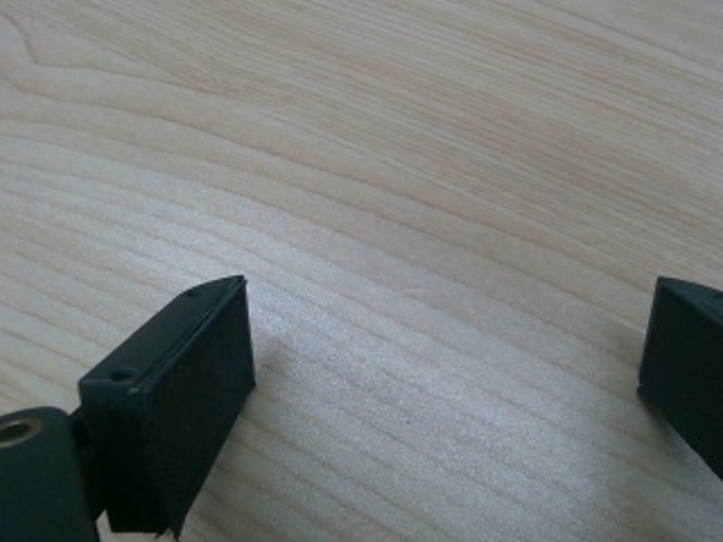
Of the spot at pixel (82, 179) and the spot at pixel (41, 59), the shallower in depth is the spot at pixel (82, 179).
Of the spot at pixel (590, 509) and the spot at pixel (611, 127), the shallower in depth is the spot at pixel (590, 509).
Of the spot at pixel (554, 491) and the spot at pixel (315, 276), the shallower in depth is the spot at pixel (554, 491).
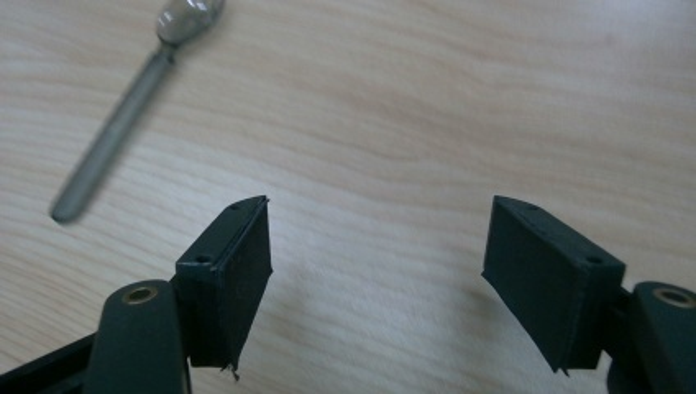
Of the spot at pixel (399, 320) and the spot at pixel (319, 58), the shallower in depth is the spot at pixel (399, 320).
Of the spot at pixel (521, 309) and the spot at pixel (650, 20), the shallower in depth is the spot at pixel (521, 309).
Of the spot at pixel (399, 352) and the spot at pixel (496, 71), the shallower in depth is the spot at pixel (399, 352).
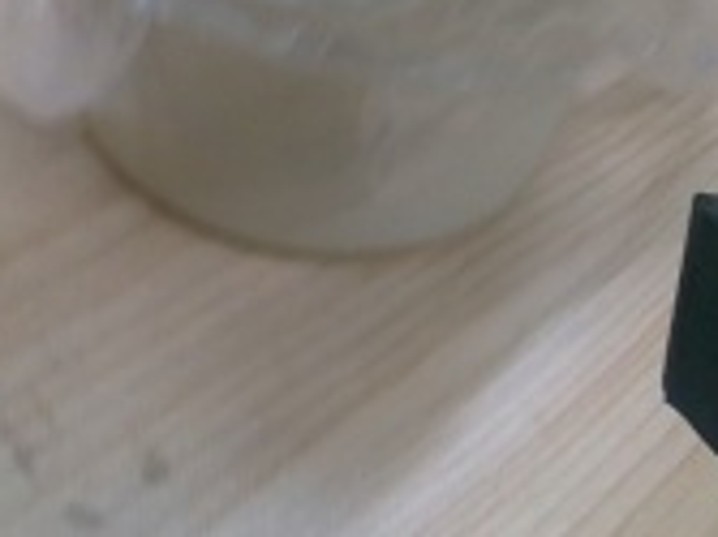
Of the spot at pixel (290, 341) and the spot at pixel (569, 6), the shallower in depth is the spot at pixel (569, 6).
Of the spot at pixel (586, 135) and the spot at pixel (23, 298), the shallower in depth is the spot at pixel (23, 298).
